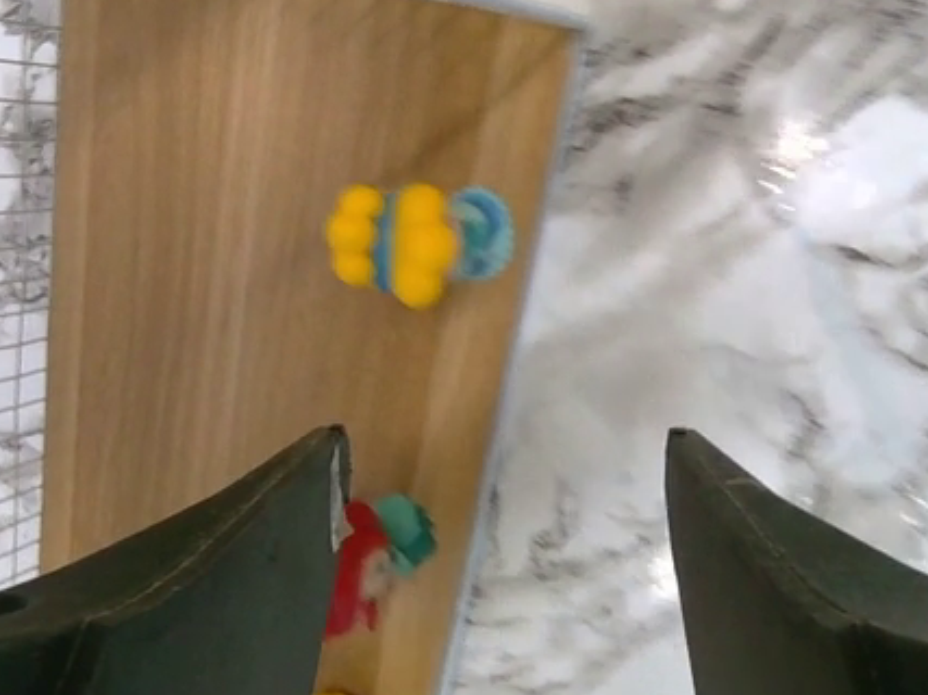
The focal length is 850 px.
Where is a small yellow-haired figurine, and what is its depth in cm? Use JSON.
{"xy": [411, 239], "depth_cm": 19.9}
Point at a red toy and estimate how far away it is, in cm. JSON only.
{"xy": [364, 559], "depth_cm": 23.7}
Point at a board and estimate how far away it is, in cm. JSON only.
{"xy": [237, 87], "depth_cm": 26.8}
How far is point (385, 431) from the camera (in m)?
0.271
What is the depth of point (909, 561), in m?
0.226
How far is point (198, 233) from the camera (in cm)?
28.7
